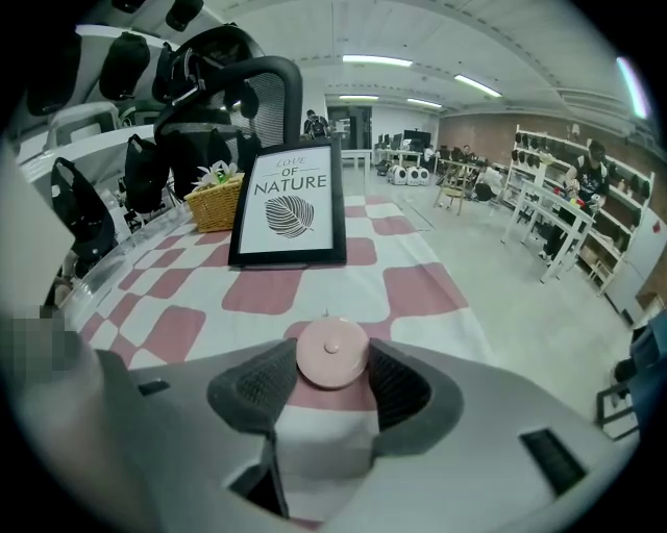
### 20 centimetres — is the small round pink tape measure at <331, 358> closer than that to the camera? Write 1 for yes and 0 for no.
1

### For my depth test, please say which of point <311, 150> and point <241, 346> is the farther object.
point <311, 150>

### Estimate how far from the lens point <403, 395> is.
6.2 centimetres

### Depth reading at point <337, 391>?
9.7 centimetres

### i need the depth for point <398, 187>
295.5 centimetres

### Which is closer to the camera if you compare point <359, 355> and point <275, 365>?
point <275, 365>

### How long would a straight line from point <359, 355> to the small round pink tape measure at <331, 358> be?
2.0 centimetres

